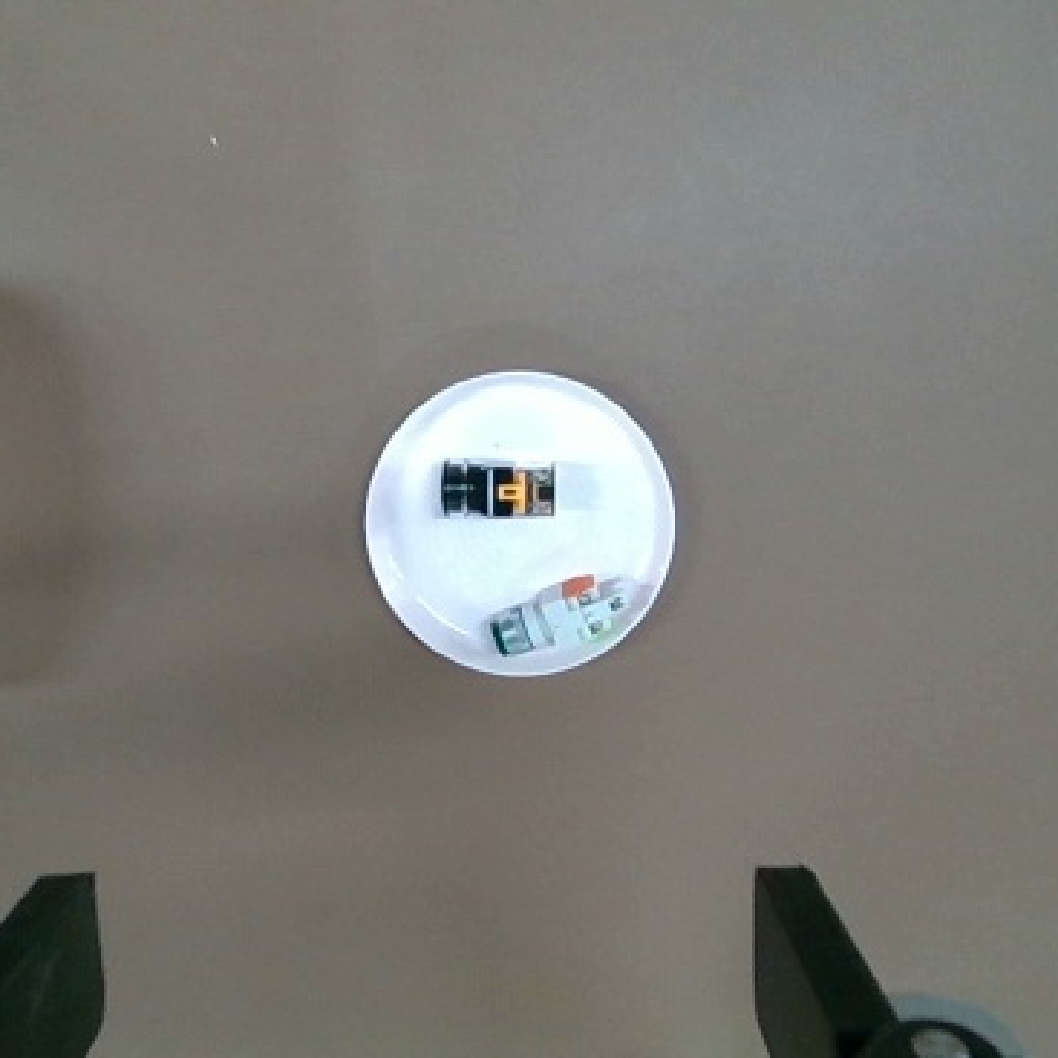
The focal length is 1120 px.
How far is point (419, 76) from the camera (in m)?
0.653
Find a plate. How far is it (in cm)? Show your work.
Position in the image: (451, 569)
Edge pixels: (367, 524), (673, 524)
Size in pixels = 673 - 367 = 306 px
Physical size ~ 18.3 cm
Distance = focal length * physical size / size in pixels = 1120 * 18.3 / 306 = 67.0 cm
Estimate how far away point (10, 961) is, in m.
0.125
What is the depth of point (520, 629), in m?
0.673
